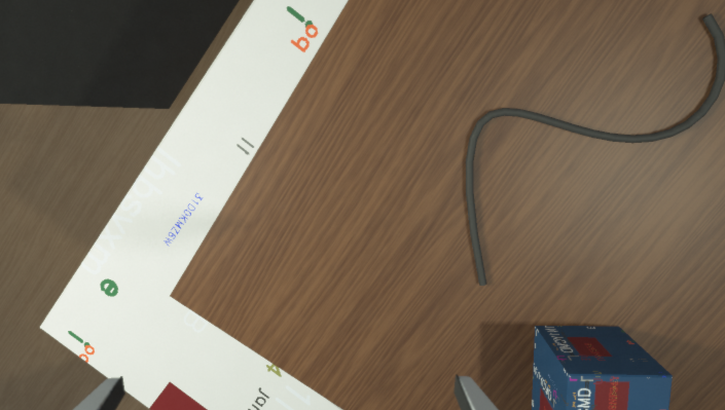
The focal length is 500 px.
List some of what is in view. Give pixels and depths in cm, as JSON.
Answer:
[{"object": "box", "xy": [596, 398], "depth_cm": 27.1}]

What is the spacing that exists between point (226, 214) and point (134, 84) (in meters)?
0.69

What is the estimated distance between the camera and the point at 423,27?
30.4 centimetres

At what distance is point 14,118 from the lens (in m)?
1.13

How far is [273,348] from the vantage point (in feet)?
1.14

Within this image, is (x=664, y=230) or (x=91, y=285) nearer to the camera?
(x=664, y=230)

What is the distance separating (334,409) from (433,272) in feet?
0.41

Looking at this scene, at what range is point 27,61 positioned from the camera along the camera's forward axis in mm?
612

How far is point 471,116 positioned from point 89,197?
1.11m

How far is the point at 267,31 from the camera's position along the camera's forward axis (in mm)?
310

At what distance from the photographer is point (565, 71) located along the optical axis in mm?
305

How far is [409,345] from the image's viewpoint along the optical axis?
1.118ft

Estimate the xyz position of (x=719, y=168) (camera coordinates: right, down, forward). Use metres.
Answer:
(0.213, -0.022, 0.310)

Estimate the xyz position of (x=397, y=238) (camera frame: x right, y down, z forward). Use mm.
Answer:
(23, 23, 328)

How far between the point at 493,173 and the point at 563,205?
0.05m

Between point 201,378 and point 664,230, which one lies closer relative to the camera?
point 664,230

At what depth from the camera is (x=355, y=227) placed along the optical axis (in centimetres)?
32.8
